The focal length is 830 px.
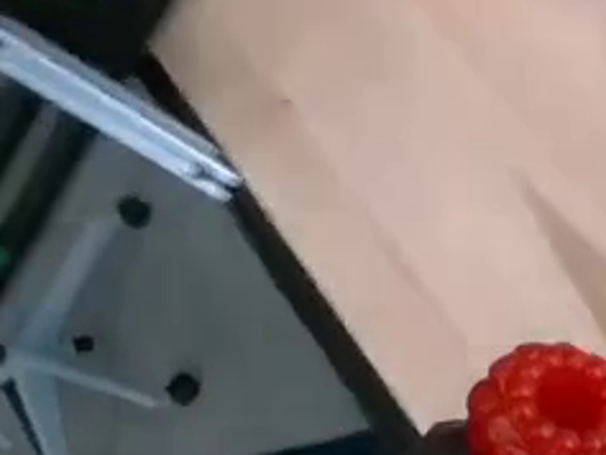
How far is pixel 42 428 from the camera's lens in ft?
6.27

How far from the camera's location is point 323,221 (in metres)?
0.45

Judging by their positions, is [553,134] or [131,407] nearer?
[553,134]

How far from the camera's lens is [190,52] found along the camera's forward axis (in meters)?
0.52

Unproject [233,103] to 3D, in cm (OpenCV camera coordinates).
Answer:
(-3.5, -6.8, 49.3)

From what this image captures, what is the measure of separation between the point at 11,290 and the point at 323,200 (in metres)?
0.30

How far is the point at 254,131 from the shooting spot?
1.581 ft

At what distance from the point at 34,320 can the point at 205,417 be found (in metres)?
0.47

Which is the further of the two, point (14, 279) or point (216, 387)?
point (216, 387)

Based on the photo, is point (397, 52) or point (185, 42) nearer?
point (397, 52)

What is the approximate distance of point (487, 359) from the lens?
376 millimetres

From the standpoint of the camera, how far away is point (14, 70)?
18.86 inches

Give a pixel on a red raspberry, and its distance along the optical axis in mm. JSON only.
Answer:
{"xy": [556, 440], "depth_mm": 89}

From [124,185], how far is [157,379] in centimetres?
41.4

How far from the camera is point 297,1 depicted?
46.1cm

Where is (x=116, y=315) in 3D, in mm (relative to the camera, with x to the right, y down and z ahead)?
(-386, 194, 1896)

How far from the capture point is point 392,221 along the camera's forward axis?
416mm

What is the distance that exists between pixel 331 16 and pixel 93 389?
4.989 ft
